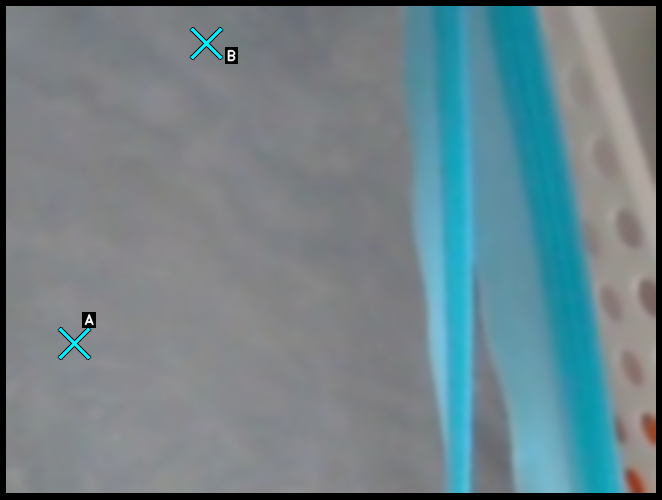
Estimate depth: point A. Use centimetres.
21.6 cm
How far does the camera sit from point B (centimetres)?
23.4 cm
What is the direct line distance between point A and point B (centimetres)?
7.7 cm
